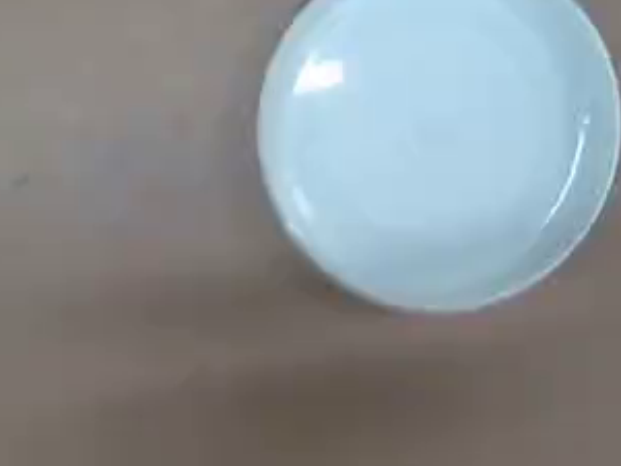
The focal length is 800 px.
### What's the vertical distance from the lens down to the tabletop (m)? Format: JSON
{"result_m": 0.419}

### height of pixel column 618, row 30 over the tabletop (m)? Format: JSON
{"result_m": 0.000}

